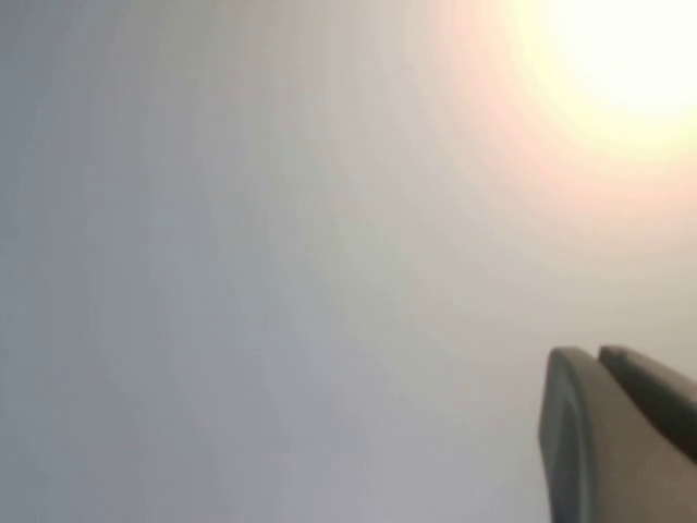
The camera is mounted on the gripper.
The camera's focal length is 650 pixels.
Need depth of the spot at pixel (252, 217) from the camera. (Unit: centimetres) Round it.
70 centimetres
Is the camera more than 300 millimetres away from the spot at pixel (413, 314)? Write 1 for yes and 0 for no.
1
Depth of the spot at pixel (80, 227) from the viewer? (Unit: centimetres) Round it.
69 centimetres
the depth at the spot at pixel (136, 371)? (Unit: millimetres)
696 millimetres
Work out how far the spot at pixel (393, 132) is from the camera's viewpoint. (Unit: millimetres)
718 millimetres
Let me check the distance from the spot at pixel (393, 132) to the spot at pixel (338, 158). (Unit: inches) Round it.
3 inches
